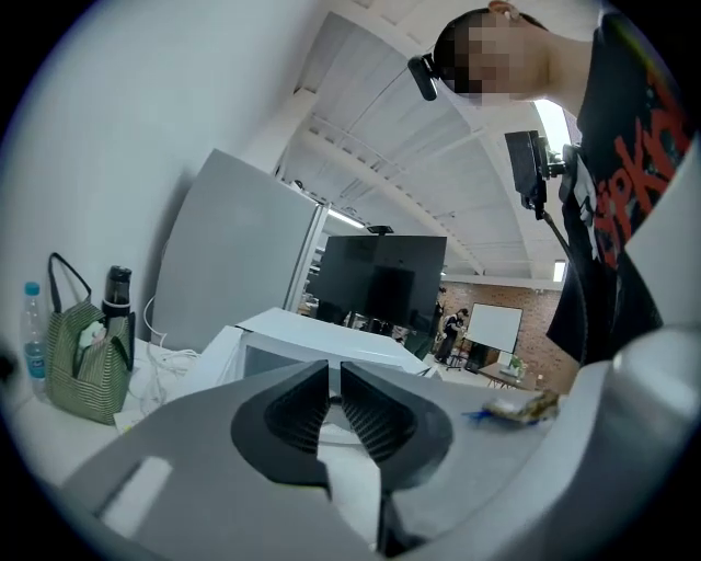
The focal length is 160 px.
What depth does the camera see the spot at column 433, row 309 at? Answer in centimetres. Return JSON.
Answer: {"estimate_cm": 105.6}
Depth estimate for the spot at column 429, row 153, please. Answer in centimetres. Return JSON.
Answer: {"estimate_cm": 152.9}
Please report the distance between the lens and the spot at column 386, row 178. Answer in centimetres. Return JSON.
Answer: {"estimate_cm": 219.9}
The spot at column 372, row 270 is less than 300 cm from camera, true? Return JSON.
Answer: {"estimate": true}
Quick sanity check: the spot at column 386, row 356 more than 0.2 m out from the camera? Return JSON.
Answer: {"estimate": true}
